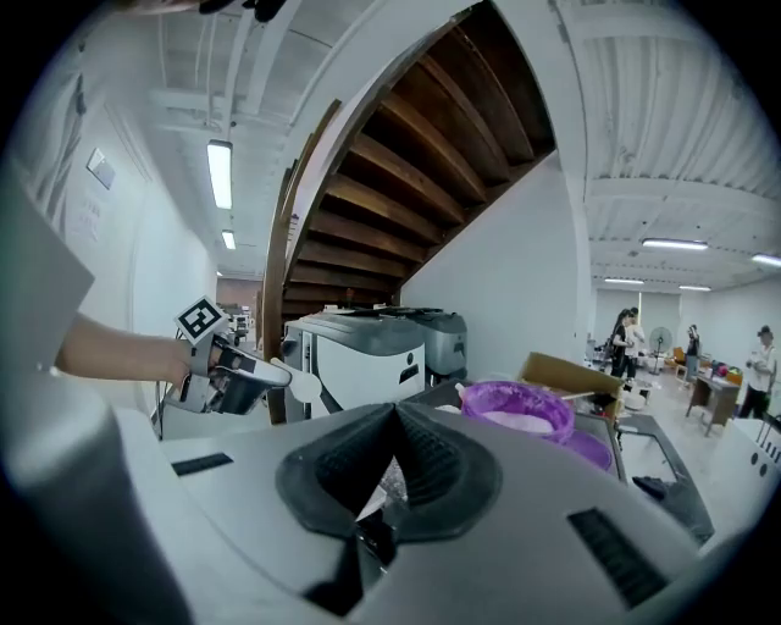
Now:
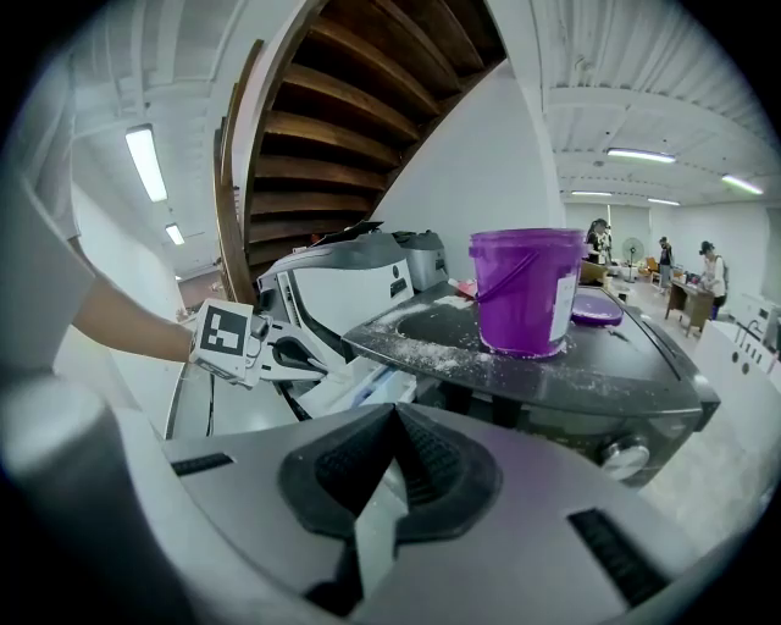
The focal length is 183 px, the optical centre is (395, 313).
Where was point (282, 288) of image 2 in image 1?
[303, 345]
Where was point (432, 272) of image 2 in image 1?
[450, 354]
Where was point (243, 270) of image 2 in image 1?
[277, 303]
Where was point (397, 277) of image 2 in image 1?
[410, 364]
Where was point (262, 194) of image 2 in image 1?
[313, 243]
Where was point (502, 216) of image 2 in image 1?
[529, 310]
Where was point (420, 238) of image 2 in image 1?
[444, 320]
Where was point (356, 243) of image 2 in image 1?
[378, 327]
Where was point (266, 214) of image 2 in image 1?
[312, 261]
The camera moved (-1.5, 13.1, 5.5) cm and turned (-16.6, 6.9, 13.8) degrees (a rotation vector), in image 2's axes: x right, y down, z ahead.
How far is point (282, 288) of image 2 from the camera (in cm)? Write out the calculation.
In image 1: (303, 345)
Lens distortion: too large to triangulate
Depth: about 67.1 cm
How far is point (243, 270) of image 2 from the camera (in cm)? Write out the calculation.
In image 1: (277, 303)
Lens distortion: too large to triangulate
Depth: about 119.1 cm
